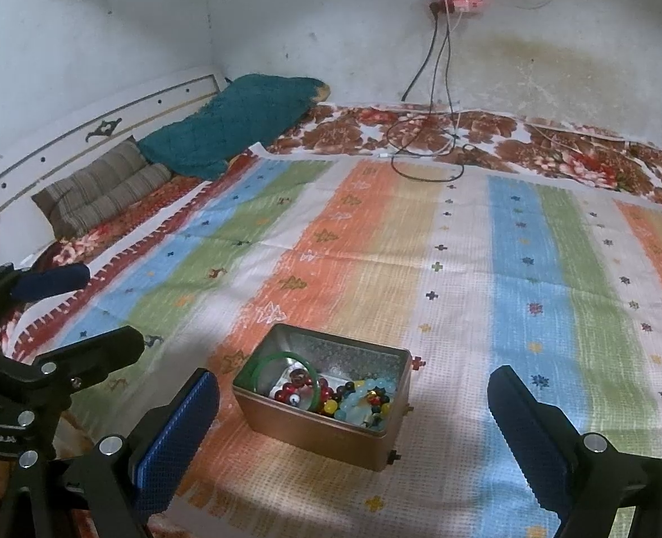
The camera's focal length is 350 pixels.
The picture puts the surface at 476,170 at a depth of 29.6 inches.
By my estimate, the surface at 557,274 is 17.2 inches from the camera.
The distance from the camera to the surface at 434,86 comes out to 39.0 inches.
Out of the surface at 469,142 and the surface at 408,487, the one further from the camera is the surface at 469,142.
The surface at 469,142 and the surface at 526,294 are 24.2 inches apart.
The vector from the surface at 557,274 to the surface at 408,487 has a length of 15.0 inches.
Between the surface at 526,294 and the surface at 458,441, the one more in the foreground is the surface at 458,441.
